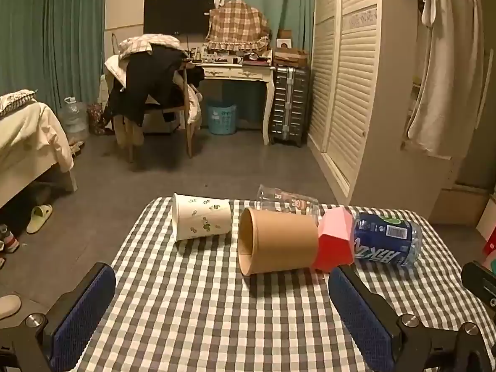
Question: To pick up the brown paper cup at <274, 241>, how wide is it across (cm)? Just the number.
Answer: 7.3

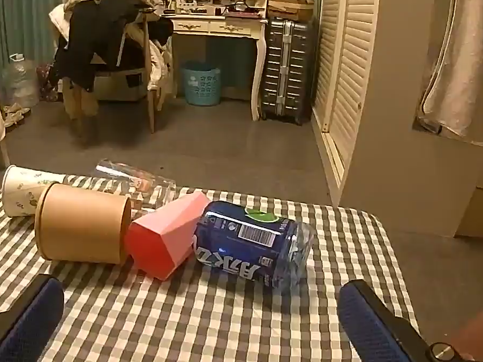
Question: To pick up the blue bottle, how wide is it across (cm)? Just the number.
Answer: 6.8

